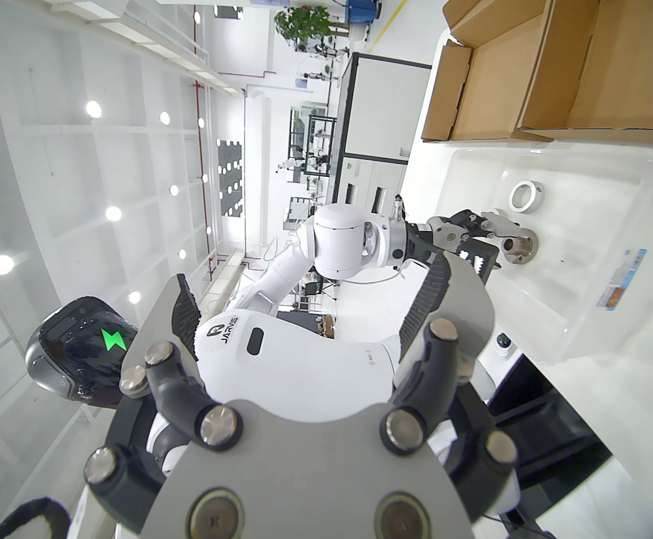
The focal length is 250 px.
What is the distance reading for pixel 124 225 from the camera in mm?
4138

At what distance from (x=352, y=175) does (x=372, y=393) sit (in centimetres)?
87.7

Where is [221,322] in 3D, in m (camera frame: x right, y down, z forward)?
(-0.178, 0.118, 0.484)

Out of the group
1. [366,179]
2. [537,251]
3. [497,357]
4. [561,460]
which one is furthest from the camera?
[366,179]

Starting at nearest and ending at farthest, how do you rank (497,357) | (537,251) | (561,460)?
(537,251) < (561,460) < (497,357)

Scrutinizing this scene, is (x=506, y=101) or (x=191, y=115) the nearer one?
(x=506, y=101)

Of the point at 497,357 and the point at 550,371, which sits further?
the point at 497,357

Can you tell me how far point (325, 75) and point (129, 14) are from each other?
360.9 centimetres

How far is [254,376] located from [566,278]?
462 millimetres

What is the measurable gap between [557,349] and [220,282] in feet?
23.197

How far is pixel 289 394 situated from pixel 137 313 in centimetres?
534.2

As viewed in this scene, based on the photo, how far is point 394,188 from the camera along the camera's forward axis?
3.553 ft

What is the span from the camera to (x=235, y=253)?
6941 millimetres

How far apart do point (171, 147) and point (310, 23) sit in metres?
3.528

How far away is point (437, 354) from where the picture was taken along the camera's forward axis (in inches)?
2.64

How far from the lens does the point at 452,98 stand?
21.62 inches

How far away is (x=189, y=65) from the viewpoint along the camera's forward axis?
15.008 ft

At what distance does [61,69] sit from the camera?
281.5 centimetres

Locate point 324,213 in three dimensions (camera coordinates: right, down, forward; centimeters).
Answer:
(1.7, -6.9, 34.5)

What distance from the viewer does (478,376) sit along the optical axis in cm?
45.1

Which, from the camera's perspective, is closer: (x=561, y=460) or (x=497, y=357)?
(x=561, y=460)

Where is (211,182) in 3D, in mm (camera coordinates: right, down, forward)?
(-2611, -2048, 6357)

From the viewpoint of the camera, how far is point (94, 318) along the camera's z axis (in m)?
0.476
